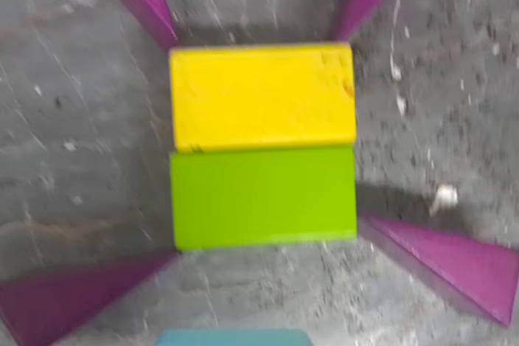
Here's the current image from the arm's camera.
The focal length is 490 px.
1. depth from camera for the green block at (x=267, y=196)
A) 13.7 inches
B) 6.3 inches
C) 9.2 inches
B)
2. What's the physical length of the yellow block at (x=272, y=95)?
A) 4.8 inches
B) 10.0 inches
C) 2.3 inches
C)
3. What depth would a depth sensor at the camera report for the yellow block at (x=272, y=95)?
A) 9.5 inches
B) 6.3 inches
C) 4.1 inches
B)
